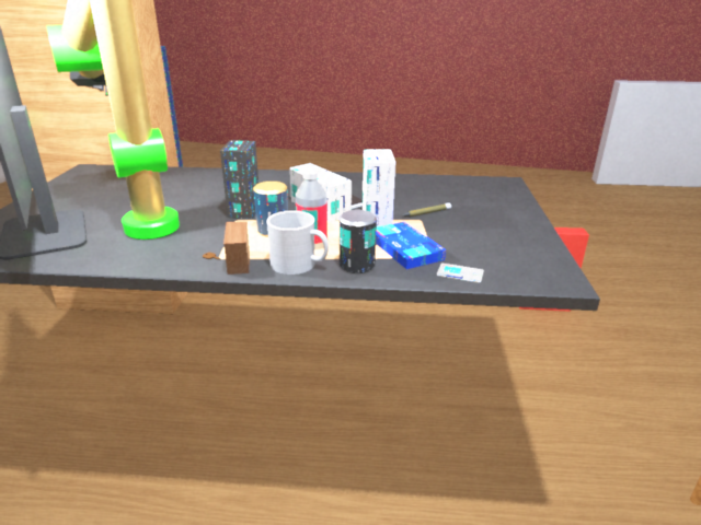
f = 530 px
**camera to the block at (237,247) distance pls
Use millimeters. Roughly is fine.**
1018 millimeters

**Give me the depth of the box at (408,245). Use millimeters. Roughly is fine.**
1106 millimeters

**Tell me the depth offset from the spot at (11,126) to the spot at (336,416). Use millimeters. Roughly is fine.**
714 millimeters

